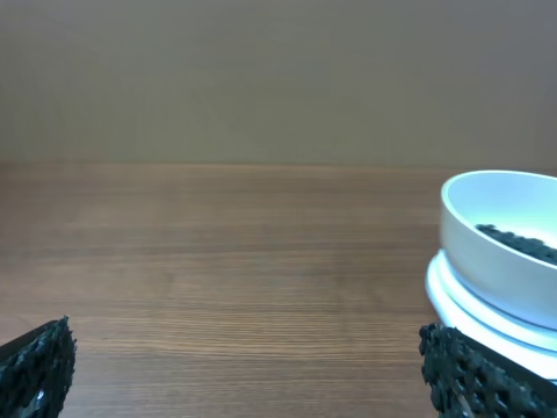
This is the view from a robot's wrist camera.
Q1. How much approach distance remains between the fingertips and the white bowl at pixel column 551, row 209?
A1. 24.6 centimeters

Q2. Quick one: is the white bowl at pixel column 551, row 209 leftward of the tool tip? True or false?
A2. false

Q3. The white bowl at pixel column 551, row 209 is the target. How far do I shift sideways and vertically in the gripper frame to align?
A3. right 27.8 centimeters, down 8.2 centimeters

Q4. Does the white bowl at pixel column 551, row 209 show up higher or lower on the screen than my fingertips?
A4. higher

